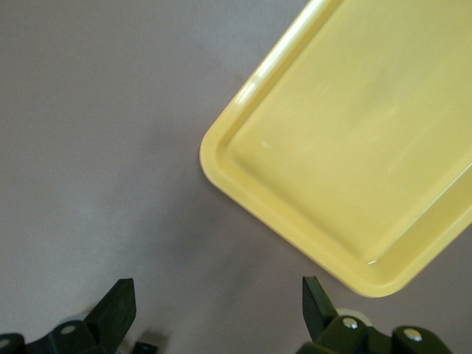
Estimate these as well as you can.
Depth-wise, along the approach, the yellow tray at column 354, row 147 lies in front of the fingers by 13.8 cm.
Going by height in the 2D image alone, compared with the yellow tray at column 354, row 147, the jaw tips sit lower.
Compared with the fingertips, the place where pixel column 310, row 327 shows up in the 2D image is lower.
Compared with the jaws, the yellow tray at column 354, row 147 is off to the right.
